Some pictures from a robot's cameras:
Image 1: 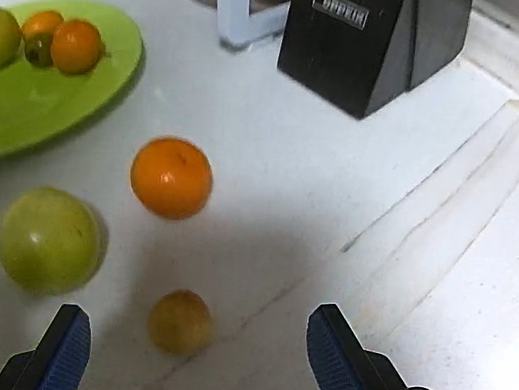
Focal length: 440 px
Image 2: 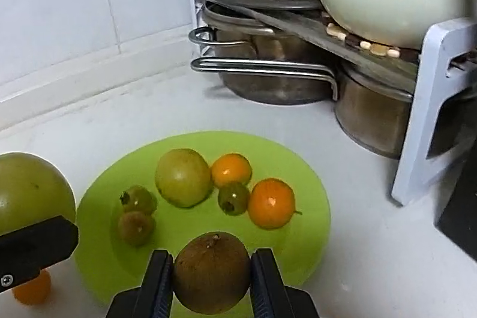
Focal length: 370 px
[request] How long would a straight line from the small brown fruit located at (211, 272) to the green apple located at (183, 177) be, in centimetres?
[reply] About 20.4cm apart.
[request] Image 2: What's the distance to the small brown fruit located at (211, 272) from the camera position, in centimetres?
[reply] It's 10.6cm away.
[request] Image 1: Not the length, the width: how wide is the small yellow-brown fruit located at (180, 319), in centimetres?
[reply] About 2.7cm.
